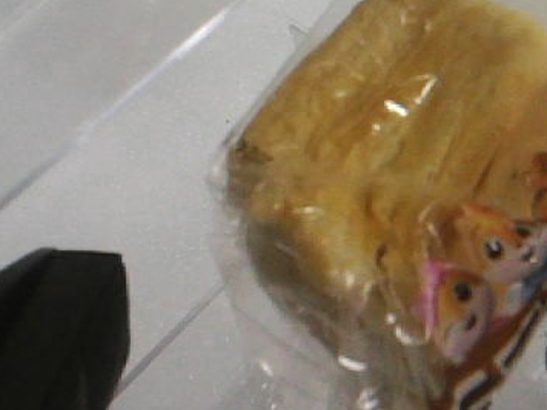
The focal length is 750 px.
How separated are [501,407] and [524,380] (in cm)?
1.3

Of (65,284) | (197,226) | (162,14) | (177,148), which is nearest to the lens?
(65,284)

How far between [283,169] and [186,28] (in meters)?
0.295

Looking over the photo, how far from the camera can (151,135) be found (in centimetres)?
38.2

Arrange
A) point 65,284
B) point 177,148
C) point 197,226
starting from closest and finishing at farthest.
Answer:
point 65,284 < point 197,226 < point 177,148

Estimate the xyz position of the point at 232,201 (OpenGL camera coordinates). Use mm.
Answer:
(-8, 1, -146)

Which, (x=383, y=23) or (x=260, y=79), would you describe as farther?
(x=260, y=79)

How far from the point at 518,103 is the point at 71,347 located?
3.20 inches

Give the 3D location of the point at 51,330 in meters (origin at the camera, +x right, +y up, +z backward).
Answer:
(-0.026, -0.014, -0.093)

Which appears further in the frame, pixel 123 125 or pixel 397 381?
pixel 123 125

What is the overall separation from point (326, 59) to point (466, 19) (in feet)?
0.091

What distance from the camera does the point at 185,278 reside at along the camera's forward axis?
13.28 inches

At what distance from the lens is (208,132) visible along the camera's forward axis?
37.3 centimetres

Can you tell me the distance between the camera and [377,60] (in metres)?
0.138

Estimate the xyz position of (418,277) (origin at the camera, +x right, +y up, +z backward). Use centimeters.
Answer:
(2.3, -1.1, -11.9)

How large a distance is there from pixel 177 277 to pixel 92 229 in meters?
0.053

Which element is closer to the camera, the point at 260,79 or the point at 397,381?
the point at 397,381

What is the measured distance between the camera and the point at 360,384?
0.142 metres

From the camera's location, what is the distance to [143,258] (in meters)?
0.348

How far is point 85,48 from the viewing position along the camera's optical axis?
0.424 m

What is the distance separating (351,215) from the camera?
12.4 centimetres

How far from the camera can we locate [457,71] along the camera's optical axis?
13.1 cm

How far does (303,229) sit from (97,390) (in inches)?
1.63
